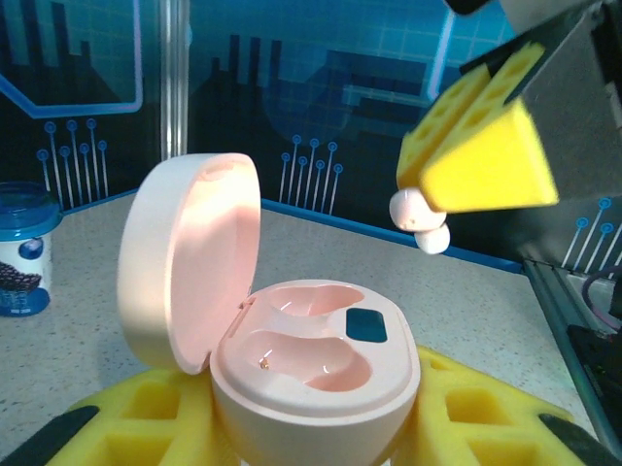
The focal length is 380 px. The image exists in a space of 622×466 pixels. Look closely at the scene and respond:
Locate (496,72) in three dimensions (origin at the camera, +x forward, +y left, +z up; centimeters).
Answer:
(15.7, -7.8, 6.7)

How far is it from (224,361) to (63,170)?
0.671 meters

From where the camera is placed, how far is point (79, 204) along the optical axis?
645 millimetres

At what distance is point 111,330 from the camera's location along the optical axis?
1.189ft

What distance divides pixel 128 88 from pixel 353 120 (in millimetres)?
414

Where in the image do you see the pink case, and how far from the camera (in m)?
(316, 364), 0.071 m

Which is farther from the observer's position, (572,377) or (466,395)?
(572,377)

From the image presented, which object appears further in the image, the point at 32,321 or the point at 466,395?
the point at 32,321

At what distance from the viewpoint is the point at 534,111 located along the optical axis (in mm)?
109

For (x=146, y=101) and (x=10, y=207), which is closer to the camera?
(x=10, y=207)

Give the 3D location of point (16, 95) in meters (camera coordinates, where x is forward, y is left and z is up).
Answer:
(0.510, 0.402, 0.187)

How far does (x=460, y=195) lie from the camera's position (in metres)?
0.122

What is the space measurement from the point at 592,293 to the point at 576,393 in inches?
11.19

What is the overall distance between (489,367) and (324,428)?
0.396 m

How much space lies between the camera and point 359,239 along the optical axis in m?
0.651

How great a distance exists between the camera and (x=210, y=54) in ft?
2.416

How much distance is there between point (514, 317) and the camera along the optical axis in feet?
1.591

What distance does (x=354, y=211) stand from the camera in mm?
749
